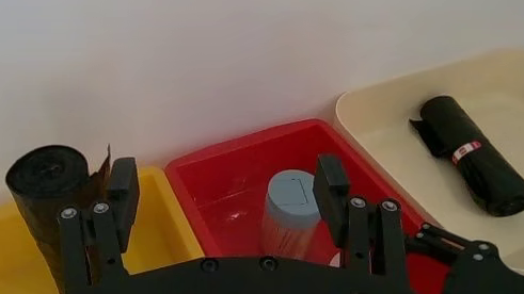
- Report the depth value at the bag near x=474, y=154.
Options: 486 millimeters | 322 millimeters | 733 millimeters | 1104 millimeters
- 486 millimeters
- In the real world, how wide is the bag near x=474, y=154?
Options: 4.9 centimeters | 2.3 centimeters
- 4.9 centimeters
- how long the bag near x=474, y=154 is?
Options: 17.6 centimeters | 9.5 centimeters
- 17.6 centimeters
